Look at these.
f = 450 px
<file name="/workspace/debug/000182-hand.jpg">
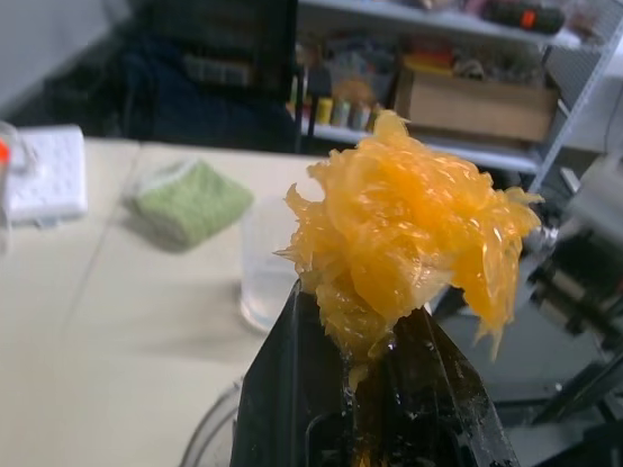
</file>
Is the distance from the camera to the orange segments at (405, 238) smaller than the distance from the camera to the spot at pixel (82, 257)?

yes

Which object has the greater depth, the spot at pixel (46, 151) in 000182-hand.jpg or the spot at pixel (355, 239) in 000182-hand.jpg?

the spot at pixel (46, 151) in 000182-hand.jpg

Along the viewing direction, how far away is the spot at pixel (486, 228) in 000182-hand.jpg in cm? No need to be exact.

7 cm

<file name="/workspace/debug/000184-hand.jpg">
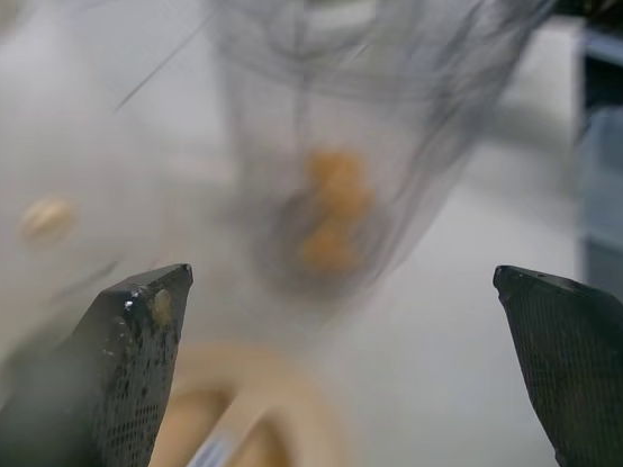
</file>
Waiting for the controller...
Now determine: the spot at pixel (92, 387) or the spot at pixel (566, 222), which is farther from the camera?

the spot at pixel (566, 222)

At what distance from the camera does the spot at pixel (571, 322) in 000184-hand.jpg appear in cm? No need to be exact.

7 cm

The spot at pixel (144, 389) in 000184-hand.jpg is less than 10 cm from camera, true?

yes

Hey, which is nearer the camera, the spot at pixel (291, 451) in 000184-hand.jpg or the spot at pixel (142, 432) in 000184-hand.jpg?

the spot at pixel (142, 432) in 000184-hand.jpg

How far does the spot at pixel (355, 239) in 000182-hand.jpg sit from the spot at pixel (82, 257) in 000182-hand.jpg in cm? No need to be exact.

51 cm

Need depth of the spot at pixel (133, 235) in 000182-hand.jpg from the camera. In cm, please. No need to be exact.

53 cm

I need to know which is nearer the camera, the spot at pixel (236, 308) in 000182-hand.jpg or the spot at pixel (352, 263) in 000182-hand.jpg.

the spot at pixel (352, 263) in 000182-hand.jpg

